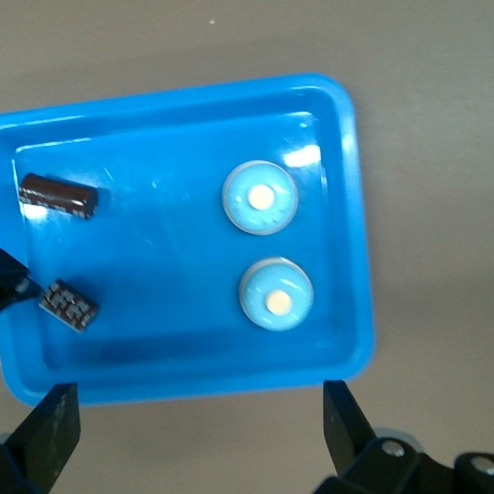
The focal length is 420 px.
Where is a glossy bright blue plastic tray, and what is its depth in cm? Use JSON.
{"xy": [162, 258], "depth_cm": 38.7}
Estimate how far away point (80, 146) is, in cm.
38.2
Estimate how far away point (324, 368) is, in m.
0.363
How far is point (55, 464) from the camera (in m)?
0.128
